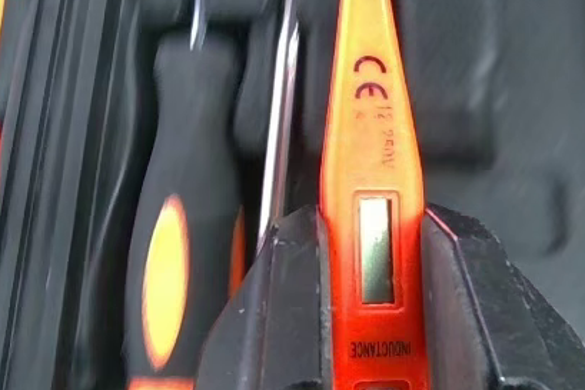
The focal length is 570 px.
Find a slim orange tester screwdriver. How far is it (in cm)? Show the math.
Pixel: (368, 193)
Endpoints: (326, 225), (421, 221)
Span in the image = √((421 - 326)² + (225 - 221)²) = 95 px
Actual span ≈ 1.5 cm
Distance from the camera = focal length · actual span / span in the image = 570 · 1.5 / 95 = 9.0 cm
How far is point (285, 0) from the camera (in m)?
0.126
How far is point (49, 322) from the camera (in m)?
0.110
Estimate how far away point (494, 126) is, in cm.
12.5
